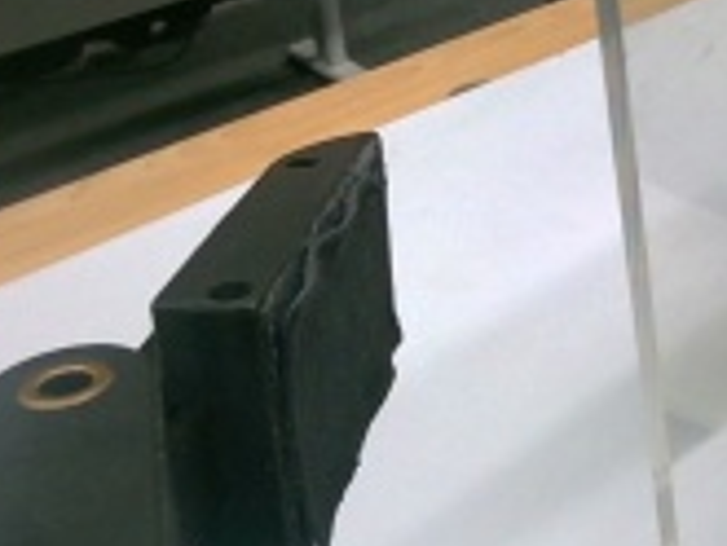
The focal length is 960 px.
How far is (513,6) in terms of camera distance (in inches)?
92.73

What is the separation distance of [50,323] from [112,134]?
5.322 ft

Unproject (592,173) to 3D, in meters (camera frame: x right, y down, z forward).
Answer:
(0.116, -0.051, 0.475)

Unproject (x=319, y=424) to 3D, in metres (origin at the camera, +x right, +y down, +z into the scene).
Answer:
(-0.003, 0.013, 0.088)

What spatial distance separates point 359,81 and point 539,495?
1.239 feet

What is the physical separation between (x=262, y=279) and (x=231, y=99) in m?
2.04

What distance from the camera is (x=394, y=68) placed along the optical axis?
0.65 meters

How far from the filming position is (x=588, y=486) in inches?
12.50

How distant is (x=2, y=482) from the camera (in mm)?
70

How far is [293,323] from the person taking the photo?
8.1cm

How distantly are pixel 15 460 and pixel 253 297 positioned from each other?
0.02m

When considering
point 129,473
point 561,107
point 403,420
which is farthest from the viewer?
point 561,107

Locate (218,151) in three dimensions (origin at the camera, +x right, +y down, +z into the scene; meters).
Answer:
(-0.079, -0.070, 0.581)

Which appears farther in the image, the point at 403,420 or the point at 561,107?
the point at 561,107

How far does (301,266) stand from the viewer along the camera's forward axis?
86 mm

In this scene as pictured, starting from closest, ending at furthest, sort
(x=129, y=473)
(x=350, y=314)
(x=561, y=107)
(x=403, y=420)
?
(x=129, y=473)
(x=350, y=314)
(x=403, y=420)
(x=561, y=107)

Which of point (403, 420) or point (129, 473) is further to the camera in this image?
point (403, 420)

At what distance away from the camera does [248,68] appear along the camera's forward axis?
217.5cm

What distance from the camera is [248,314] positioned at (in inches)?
3.07

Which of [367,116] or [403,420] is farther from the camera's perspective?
[367,116]

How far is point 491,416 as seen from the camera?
1.154 feet

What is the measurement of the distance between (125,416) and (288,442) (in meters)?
0.01

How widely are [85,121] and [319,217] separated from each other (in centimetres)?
205.4
